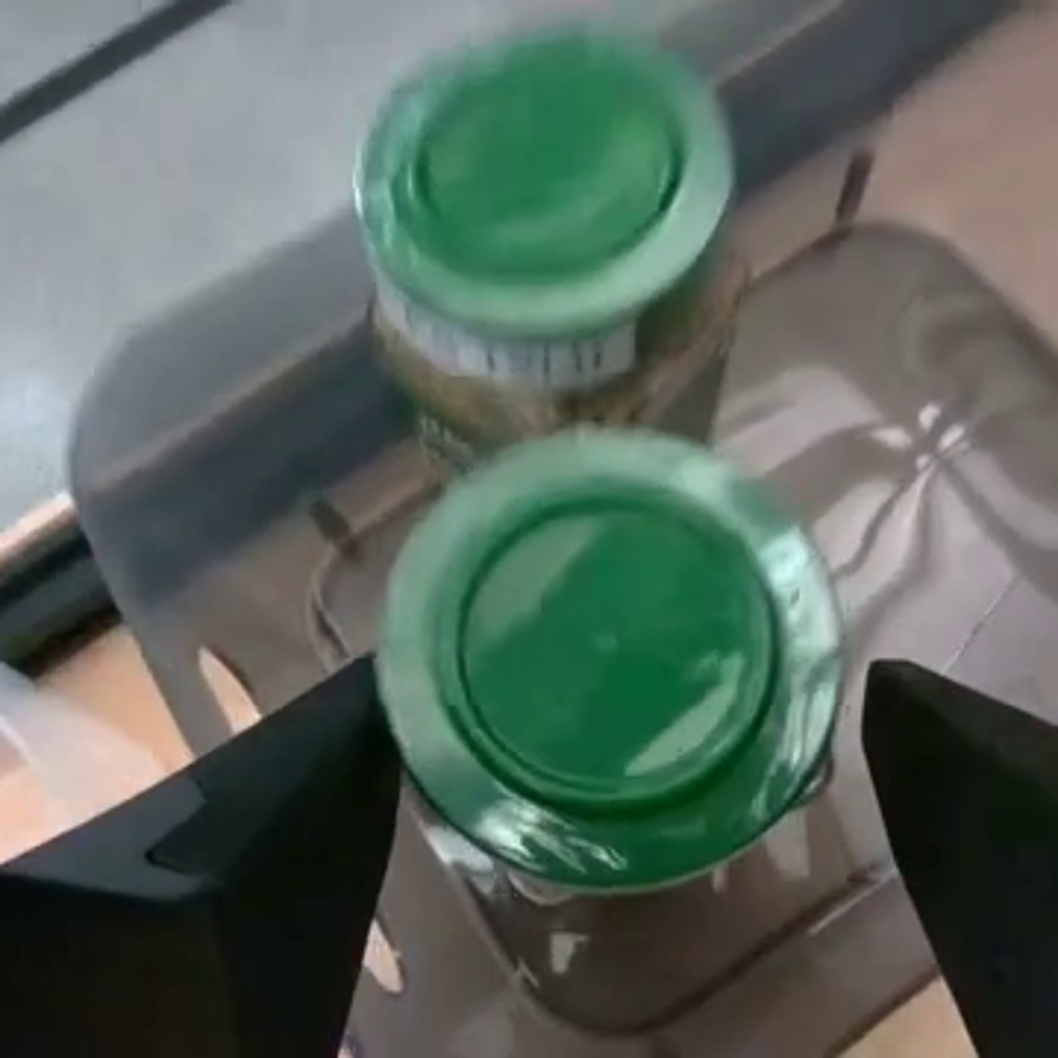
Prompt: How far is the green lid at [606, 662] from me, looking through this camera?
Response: The camera is separated from the green lid at [606, 662] by 89mm.

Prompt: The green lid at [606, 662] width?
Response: The real-world width of the green lid at [606, 662] is close to 44mm.

